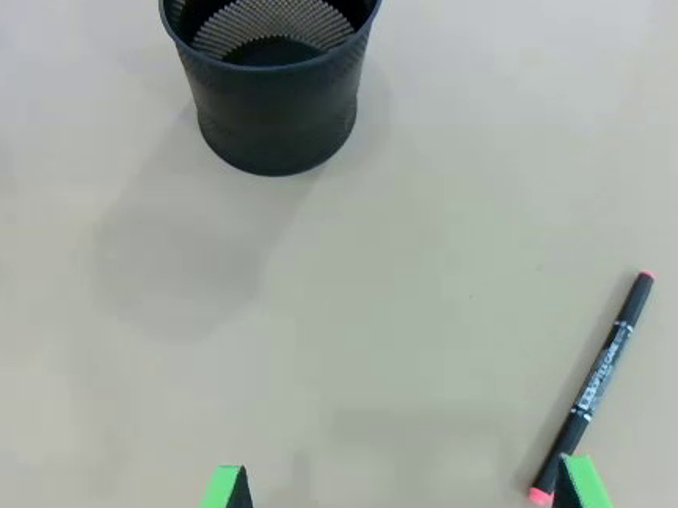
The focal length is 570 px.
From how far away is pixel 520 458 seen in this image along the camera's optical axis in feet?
0.829

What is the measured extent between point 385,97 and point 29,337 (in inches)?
8.65

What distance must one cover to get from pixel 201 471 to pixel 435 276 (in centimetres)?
14.5

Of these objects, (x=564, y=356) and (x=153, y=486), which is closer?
(x=153, y=486)

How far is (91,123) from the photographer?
28.2cm

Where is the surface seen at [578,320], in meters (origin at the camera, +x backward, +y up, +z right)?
(-0.271, -0.033, 0.122)

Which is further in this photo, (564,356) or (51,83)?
(51,83)

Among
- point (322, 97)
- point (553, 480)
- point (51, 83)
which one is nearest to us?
point (322, 97)

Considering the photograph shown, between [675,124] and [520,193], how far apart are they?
0.413 feet

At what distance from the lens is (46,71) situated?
0.949ft

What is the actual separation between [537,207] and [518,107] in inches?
2.34

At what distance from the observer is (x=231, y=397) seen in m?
0.253

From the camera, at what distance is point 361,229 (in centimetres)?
27.6

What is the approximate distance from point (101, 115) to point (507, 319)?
0.237 meters

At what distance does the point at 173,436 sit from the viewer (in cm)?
24.7

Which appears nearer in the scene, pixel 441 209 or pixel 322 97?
pixel 322 97

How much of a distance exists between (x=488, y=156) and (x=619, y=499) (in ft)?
0.638

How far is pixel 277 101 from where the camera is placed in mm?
211

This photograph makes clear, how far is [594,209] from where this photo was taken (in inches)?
11.29

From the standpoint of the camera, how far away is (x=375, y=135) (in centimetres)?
28.9

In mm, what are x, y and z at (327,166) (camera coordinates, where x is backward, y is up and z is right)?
(-283, 44, -6)

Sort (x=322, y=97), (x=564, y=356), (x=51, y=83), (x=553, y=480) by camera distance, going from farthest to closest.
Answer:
(x=51, y=83), (x=564, y=356), (x=553, y=480), (x=322, y=97)

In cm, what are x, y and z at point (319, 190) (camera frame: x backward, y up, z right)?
(-27.9, 3.1, -1.0)
